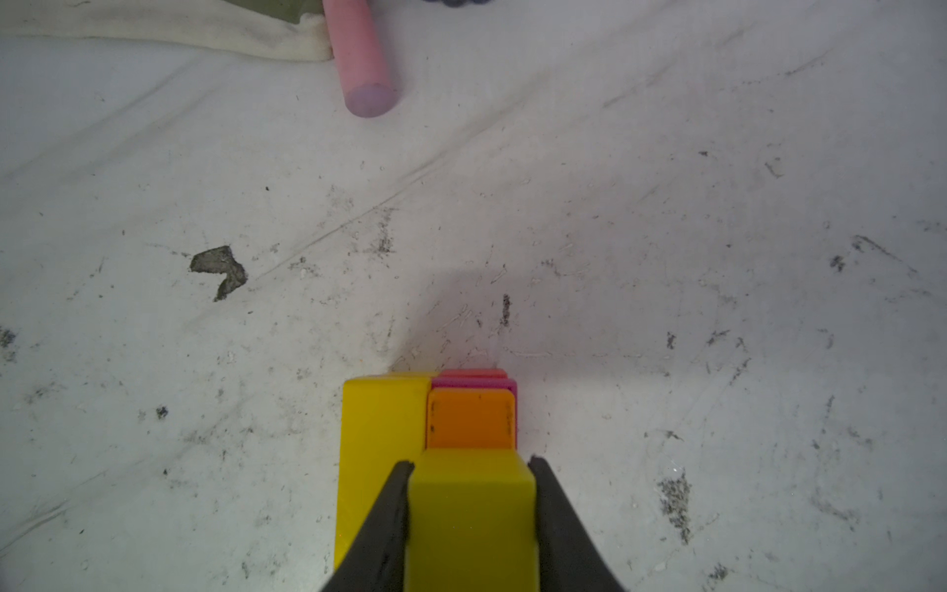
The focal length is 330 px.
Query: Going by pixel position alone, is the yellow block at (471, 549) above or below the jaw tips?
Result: below
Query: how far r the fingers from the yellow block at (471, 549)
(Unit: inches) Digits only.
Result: 0.8
